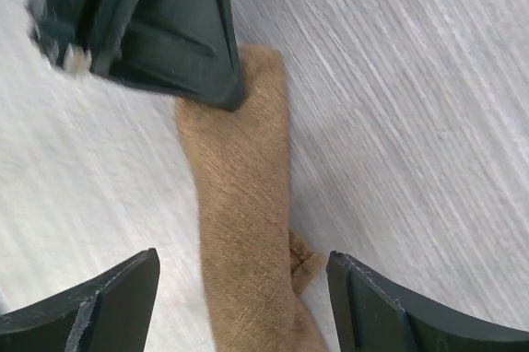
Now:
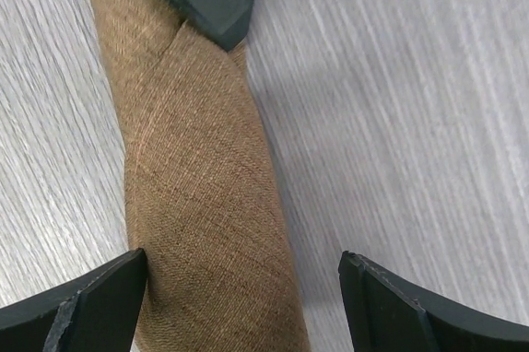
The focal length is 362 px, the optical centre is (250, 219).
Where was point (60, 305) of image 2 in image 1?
on the gripper
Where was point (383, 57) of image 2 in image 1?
[386, 85]
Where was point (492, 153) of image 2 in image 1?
[500, 146]
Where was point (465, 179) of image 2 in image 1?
[478, 172]
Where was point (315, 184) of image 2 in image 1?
[343, 195]
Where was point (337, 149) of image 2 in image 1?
[358, 164]
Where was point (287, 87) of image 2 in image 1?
[309, 122]
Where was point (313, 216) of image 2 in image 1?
[345, 221]
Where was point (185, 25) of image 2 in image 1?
moved
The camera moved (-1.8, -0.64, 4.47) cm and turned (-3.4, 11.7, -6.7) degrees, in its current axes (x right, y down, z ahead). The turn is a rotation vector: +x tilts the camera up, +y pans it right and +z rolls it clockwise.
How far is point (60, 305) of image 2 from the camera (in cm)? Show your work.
Match in image 1: it moves with the camera, so can't triangulate
Depth ≈ 8.6 cm
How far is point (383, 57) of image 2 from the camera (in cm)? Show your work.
Match in image 1: (386, 85)
Lens distortion: small
With the camera's turn undone = (386, 85) rotated by (3.4, -11.7, 6.7) degrees = (324, 81)
Disparity in x = 324 − 383 = -59 px
Pixels from centre = 324 − 250 = 74 px
Depth = (focal length × move right − pixels from centre × move ahead) ÷ disparity = (362 × (-1.8) − 74 × 4.47) ÷ (-59) = (-651.6 − 330.78) ÷ (-59) = -982.38 ÷ (-59) = 16.7 cm
